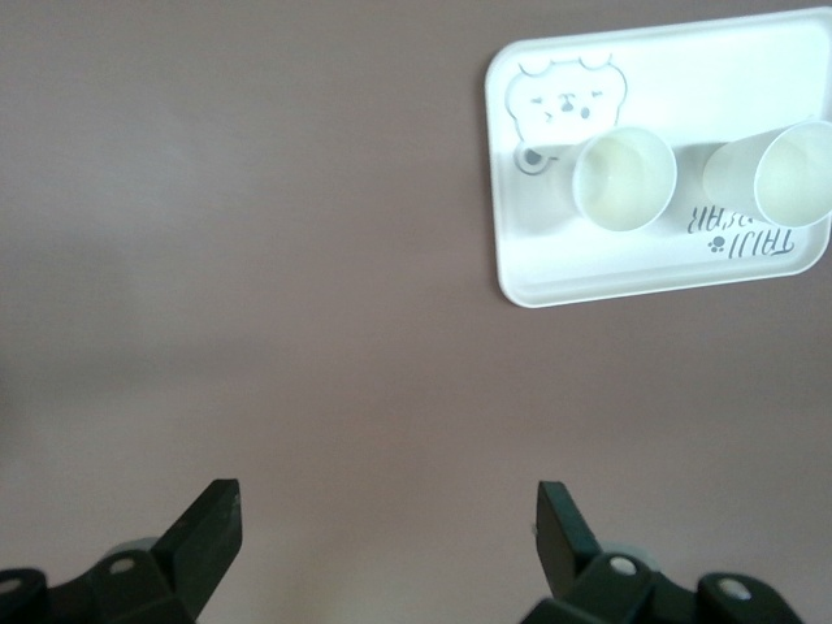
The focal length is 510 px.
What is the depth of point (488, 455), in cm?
51.4
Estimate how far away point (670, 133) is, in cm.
43.3
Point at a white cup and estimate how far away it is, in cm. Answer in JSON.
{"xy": [625, 165], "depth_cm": 43.8}
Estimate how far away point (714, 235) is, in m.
0.462
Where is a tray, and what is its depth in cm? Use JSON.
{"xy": [703, 83], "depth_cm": 42.3}
